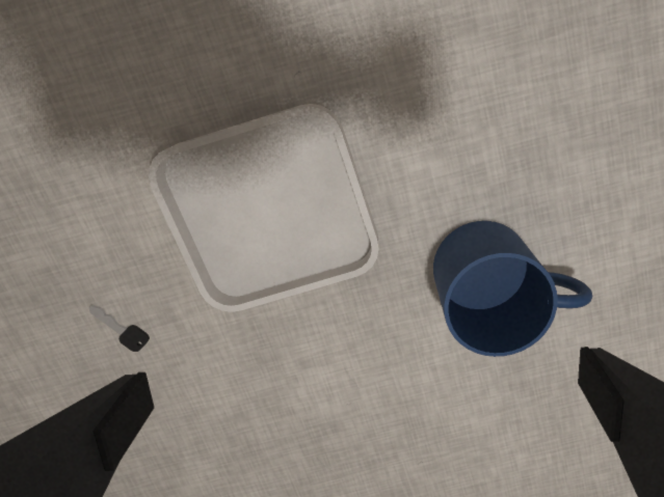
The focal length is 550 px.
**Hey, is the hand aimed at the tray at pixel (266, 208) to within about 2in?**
Nope

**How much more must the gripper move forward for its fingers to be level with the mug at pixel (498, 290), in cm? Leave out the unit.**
30.0

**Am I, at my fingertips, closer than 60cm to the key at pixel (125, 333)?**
Yep

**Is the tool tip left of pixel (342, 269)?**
Nope

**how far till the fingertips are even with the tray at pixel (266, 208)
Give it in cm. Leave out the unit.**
29.8

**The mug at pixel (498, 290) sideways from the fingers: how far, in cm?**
9.7 right

